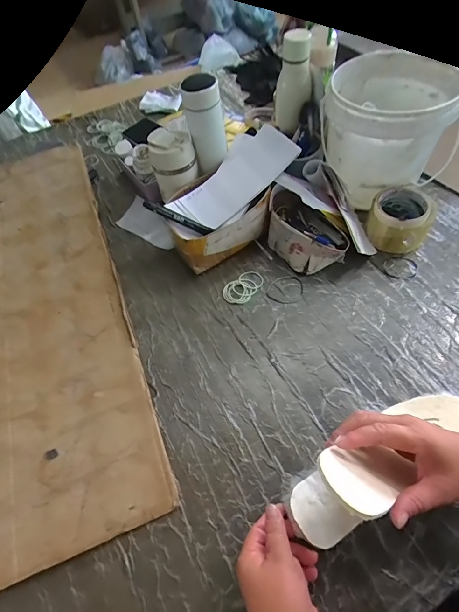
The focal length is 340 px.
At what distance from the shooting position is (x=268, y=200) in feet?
1.917

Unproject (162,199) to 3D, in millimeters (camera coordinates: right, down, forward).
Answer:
(-136, -214, 677)

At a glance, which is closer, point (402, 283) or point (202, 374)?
point (202, 374)

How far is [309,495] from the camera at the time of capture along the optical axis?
38.3cm

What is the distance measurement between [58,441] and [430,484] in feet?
1.440

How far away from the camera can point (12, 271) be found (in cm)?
61.4

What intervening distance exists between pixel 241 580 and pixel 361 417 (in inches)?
7.67

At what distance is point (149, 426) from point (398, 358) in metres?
0.371

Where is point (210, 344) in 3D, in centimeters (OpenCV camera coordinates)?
(-3.0, 6.1, 54.1)

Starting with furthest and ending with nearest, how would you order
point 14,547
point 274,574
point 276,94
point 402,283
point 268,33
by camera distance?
point 268,33 → point 276,94 → point 402,283 → point 14,547 → point 274,574

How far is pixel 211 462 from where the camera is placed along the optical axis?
440mm

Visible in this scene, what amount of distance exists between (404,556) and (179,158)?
0.638m

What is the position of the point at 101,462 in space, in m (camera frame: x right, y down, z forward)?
(-0.167, 0.205, 0.438)

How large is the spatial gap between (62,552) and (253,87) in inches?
40.20

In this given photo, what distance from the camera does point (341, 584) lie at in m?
0.357

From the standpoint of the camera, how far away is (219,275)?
2.018ft

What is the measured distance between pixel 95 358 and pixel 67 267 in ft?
0.666

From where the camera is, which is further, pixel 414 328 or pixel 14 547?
pixel 414 328

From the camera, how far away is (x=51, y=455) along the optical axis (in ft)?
1.453

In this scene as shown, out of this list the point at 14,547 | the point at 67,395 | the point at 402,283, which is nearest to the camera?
the point at 14,547

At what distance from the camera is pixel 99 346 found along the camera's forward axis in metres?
0.527

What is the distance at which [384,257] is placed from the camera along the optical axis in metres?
0.600
